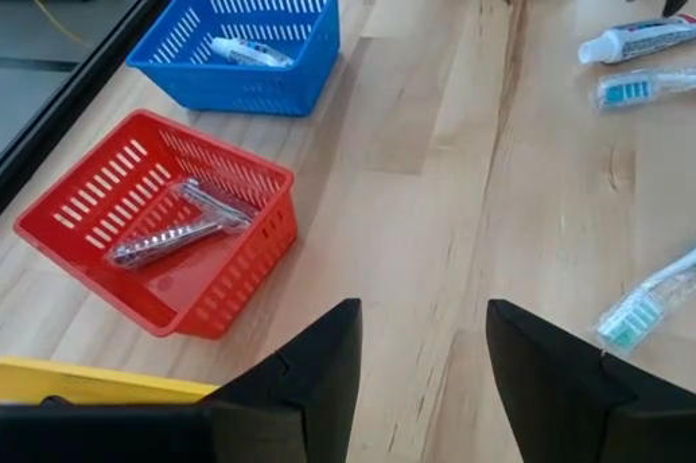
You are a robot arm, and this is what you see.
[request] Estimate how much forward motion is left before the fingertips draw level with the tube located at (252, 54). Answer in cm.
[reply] Around 31.0 cm.
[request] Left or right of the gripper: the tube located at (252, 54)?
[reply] Left.
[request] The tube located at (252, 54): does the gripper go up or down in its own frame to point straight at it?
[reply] Up.
